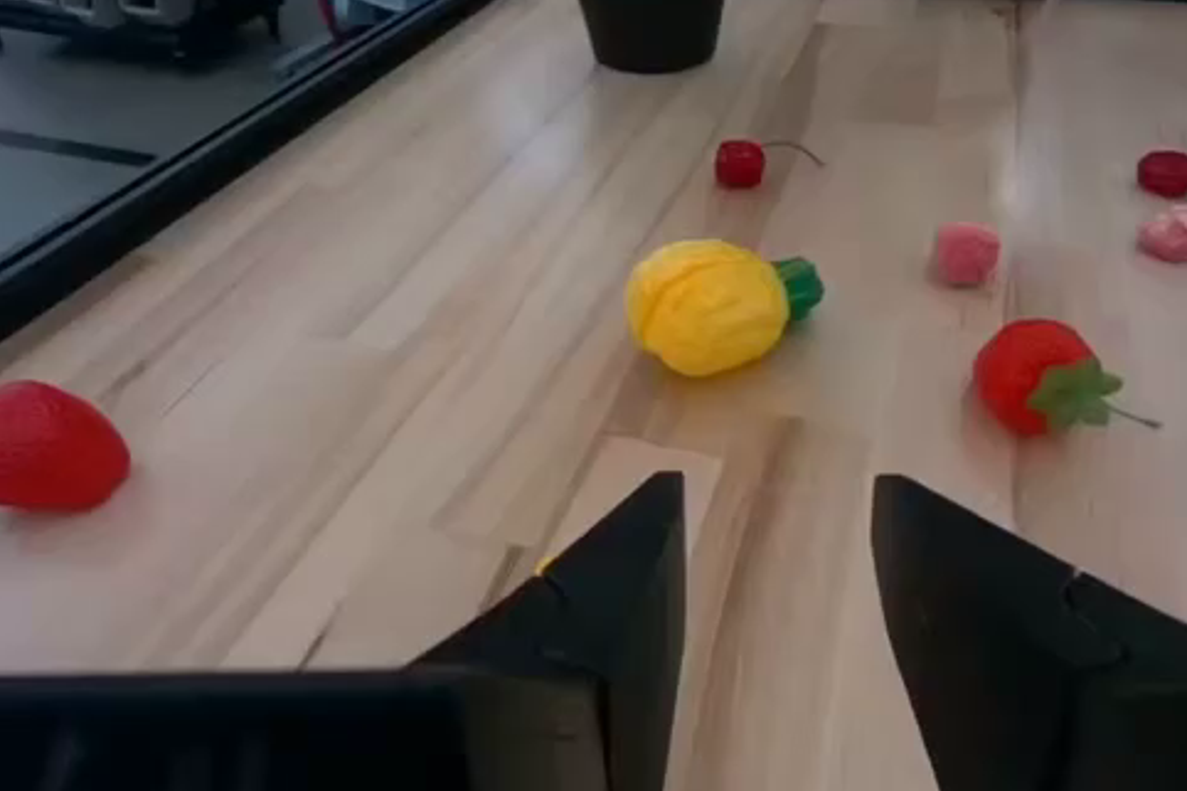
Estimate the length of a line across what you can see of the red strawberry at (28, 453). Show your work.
Actual size ≈ 4.0 cm
Edges: (28, 383), (28, 508)
Apparent size = 508 − 383 = 125 px
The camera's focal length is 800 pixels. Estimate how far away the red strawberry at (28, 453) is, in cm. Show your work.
Depth = focal length × actual size / apparent size = 800 × 4.0 / 125 = 25.6 cm
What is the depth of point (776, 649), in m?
0.220
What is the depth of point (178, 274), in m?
0.349
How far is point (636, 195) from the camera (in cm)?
39.5
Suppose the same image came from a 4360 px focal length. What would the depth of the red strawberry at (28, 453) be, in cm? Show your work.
Depth = focal length × actual size / apparent size = 4360 × 4.0 / 125 = 139.5 cm
